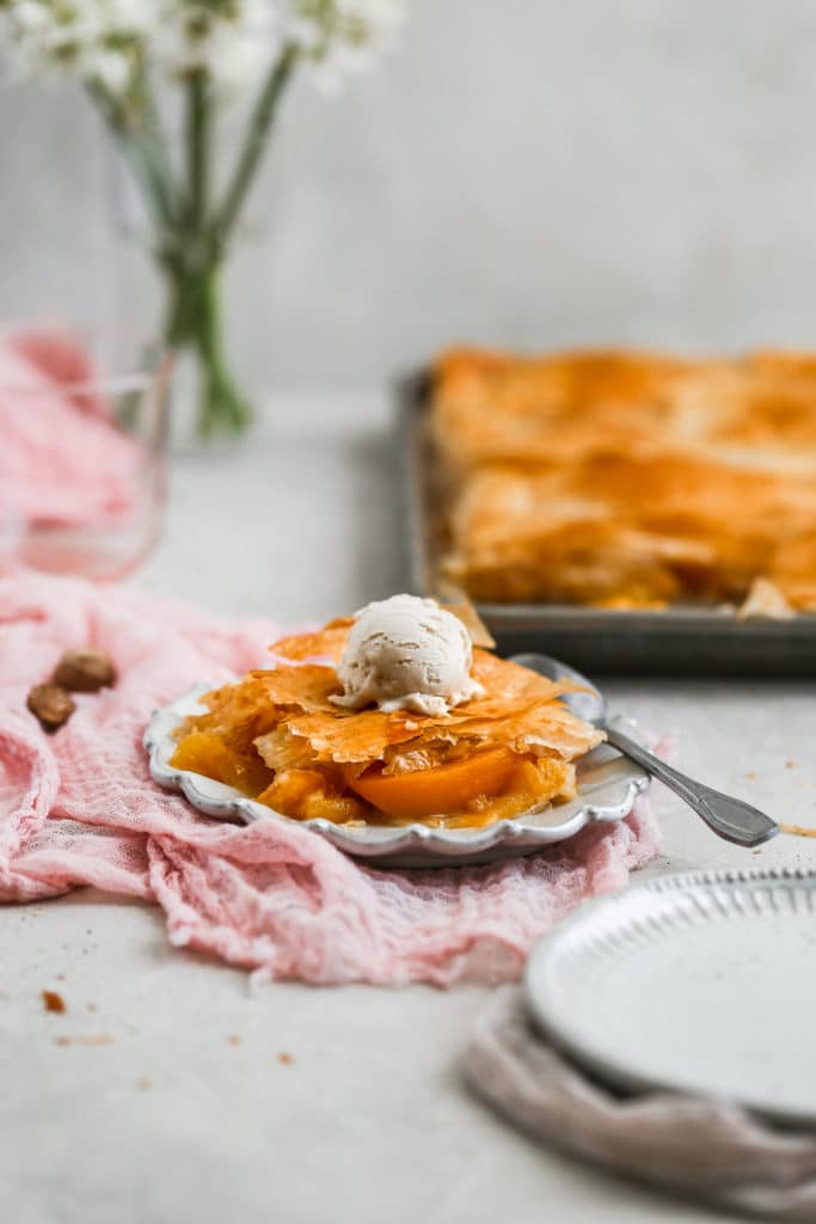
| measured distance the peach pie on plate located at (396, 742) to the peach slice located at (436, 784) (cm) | 2.2 |
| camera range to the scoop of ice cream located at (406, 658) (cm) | 89.4 |
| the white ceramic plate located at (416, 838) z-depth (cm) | 83.4 |
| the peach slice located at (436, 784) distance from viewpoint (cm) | 85.7 |
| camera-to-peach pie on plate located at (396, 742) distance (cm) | 86.4 |
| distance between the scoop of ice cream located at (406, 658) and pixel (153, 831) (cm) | 11.5 |
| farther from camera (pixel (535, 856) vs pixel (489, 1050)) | pixel (535, 856) |
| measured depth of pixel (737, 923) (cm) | 79.4 |
